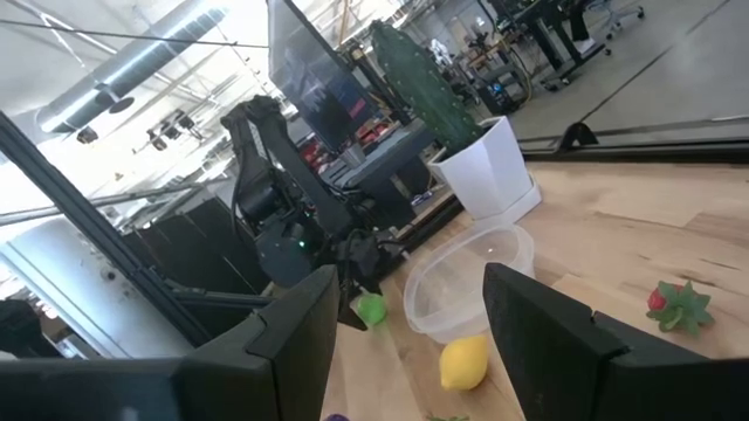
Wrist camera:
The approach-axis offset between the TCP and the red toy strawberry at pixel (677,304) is 5.1 inches.
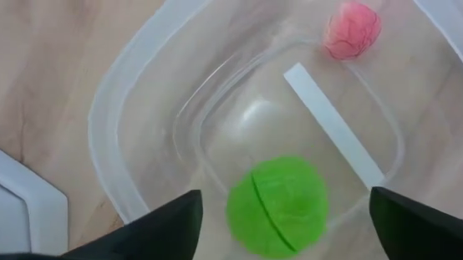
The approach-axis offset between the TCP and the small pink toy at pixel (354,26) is 1.9 inches.
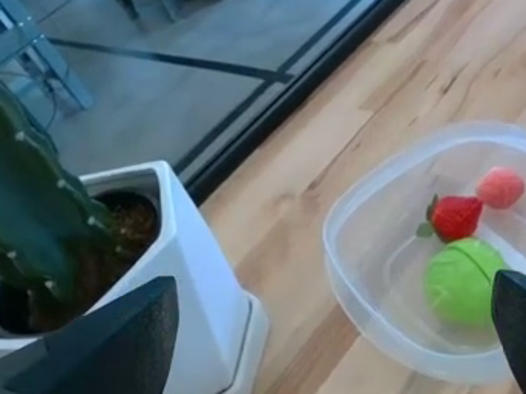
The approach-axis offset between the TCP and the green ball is 6.5 inches.
